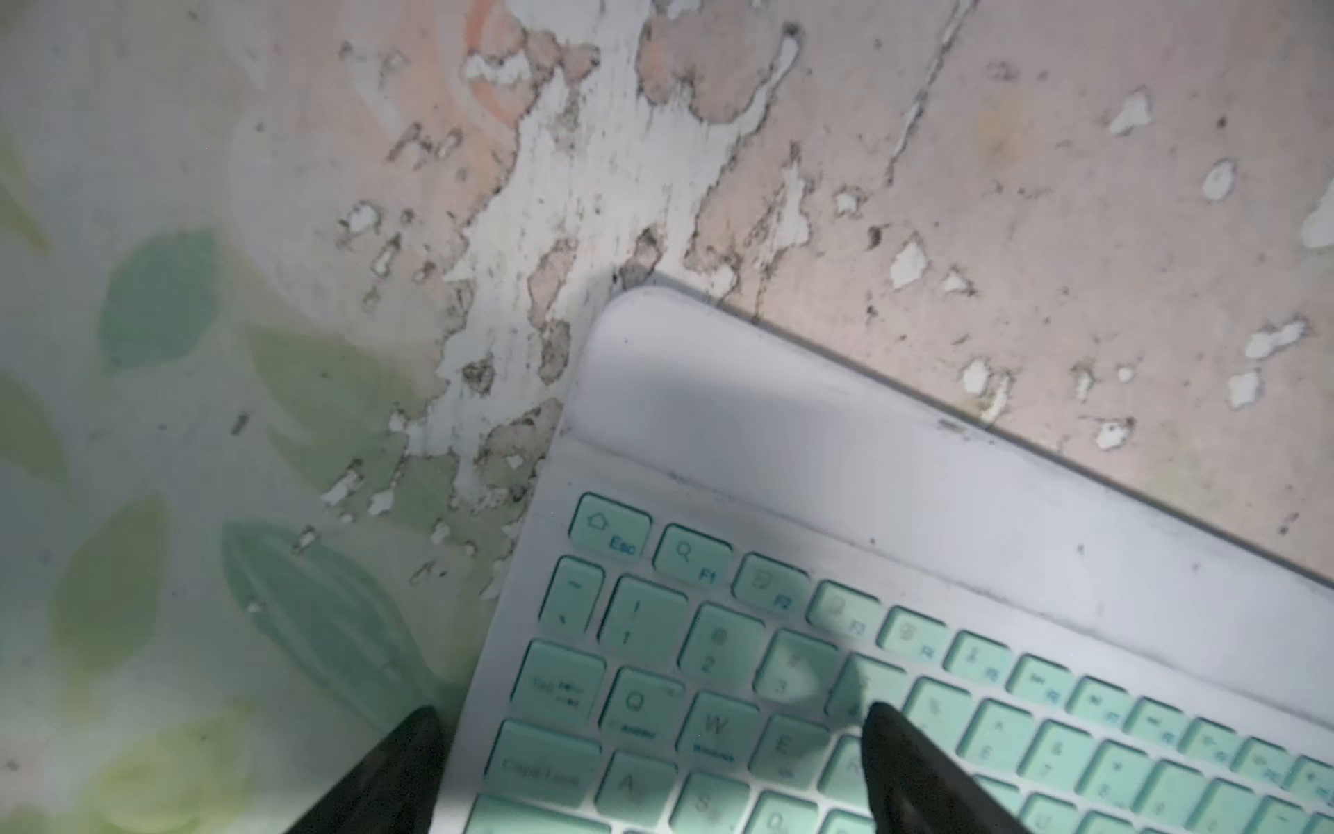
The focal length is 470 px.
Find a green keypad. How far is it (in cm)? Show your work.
Location: (608, 528)
Edge pixels: (574, 516), (646, 542)
Span in the image = √((646 - 574)² + (542 - 516)²) = 77 px
Actual span ≈ 1.4 cm
Depth = focal length · actual span / span in the image = 470 · 1.4 / 77 = 8.5 cm
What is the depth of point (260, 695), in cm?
9.0
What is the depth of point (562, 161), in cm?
7.8
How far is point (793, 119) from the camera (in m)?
0.08
